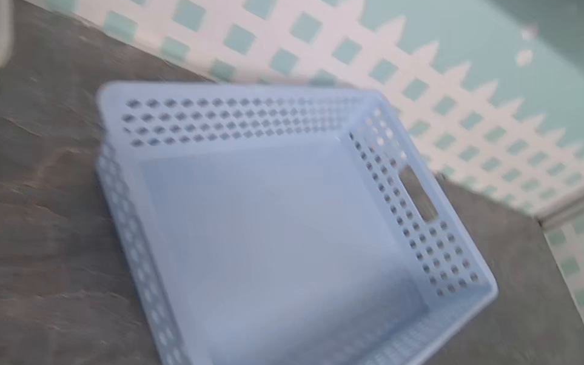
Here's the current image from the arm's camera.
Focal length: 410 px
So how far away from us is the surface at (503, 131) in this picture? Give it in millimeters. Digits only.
637

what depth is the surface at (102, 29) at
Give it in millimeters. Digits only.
439

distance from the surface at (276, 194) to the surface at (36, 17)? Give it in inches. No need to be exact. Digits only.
11

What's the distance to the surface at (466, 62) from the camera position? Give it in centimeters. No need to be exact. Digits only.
53

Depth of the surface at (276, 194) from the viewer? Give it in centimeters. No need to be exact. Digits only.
44

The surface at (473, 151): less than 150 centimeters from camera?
yes

